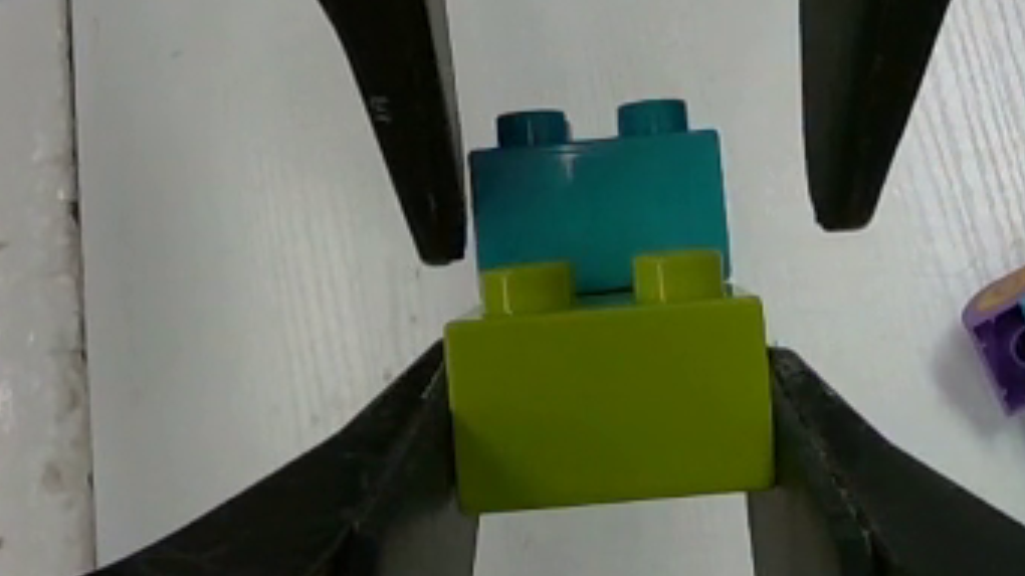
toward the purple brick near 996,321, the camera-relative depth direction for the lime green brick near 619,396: farther
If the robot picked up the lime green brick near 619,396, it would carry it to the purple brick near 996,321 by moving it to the right in the frame.
